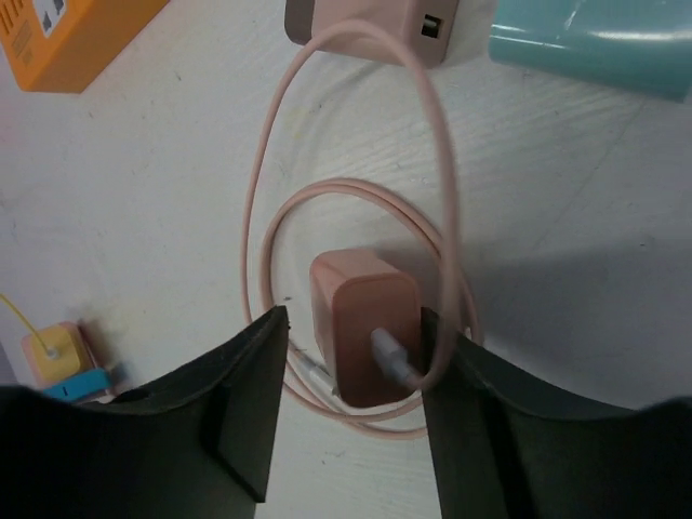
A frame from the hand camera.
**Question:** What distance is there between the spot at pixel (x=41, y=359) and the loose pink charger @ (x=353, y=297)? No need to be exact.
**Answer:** The distance is about 36 cm.

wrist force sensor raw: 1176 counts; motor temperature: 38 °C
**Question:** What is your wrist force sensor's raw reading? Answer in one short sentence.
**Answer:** The wrist force sensor's raw reading is 1176 counts.

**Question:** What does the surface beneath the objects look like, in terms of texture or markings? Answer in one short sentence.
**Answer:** It is pale and scuffed, with small specks and faint scratches.

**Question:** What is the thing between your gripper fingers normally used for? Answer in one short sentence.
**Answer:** It is normally used to charge electronic devices through a cable.

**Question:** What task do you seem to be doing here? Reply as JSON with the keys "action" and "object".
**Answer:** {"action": "grasping", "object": "pink charger with a cable plugged in"}

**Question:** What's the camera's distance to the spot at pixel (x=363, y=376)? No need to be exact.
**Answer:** Estimated at 12 cm.

